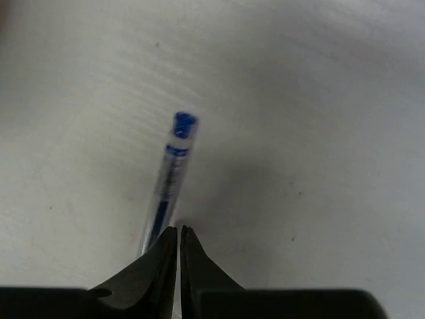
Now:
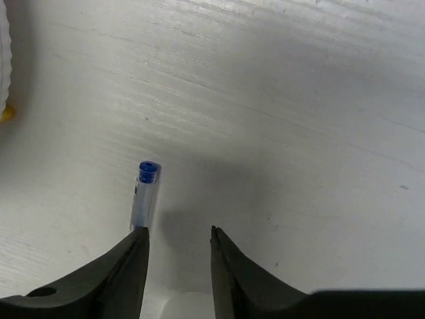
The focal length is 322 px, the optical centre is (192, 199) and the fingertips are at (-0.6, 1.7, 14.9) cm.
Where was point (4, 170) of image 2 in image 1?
out of view
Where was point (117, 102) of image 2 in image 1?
[122, 19]
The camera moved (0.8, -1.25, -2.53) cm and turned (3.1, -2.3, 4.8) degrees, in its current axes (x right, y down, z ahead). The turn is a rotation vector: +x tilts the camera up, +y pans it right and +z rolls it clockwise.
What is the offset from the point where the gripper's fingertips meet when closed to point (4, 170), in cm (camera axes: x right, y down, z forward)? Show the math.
Same point in image 1: out of view, so can't triangulate
Depth: about 17.4 cm
Right of the camera = (x - centre x) * depth / focal length = (4 - 192) * 17.4 / 322 = -10.2 cm
Down from the camera = (y - centre y) * depth / focal length = (170 - 199) * 17.4 / 322 = -1.6 cm
From the fingertips = (right, down, depth) - fingertips = (-10.2, -1.6, 17.4) - (-0.6, 1.7, 14.9) = (-9.6, -3.3, 2.5) cm
Would closing now pinch that exact spot? no
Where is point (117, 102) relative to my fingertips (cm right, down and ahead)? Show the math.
Same point in image 1: (122, 19)
Lens distortion: small
With the camera's turn undone = (122, 19) rotated by (-3.1, 2.3, -4.8) degrees = (124, 48)
Shift in y = 48 - 102 = -54 px
Pixels from centre = 48 - 199 = -151 px
Depth = (focal length * move down - pixels from centre * move ahead) / shift = (322 * (-1.25) - (-151) * (-2.53)) / (-54) = (-402.5 - 382.03) / (-54) = -784.53 / (-54) = 14.5 cm
Right of the camera = (x - centre x) * depth / focal length = (117 - 192) * 14.5 / 322 = -3.4 cm
Down from the camera = (y - centre y) * depth / focal length = (102 - 199) * 14.5 / 322 = -4.4 cm
From the fingertips = (right, down, depth) - fingertips = (-3.4, -4.4, 14.5) - (-0.6, 1.7, 14.9) = (-2.8, -6.1, -0.4) cm
Would closing now pinch that exact spot? no
